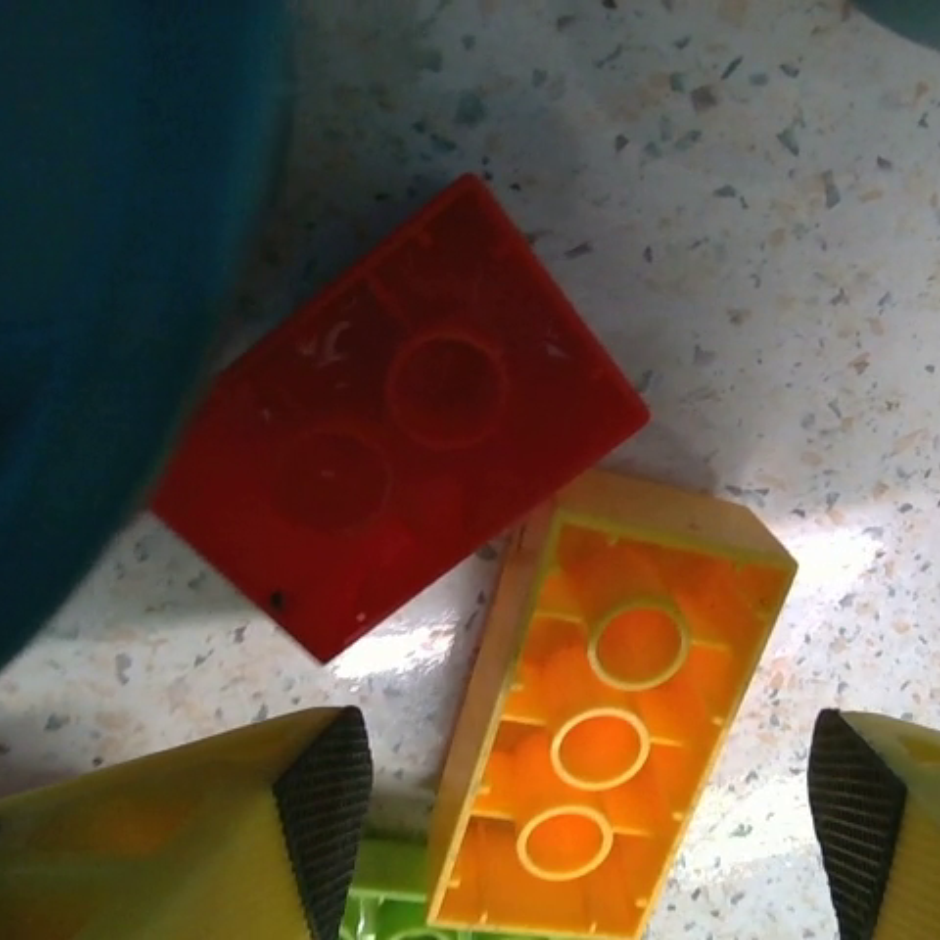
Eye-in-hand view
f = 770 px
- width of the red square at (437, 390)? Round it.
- About 3 cm.
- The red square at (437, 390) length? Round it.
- About 5 cm.
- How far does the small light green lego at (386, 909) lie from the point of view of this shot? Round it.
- About 12 cm.
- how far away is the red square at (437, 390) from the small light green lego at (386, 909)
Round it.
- About 9 cm.
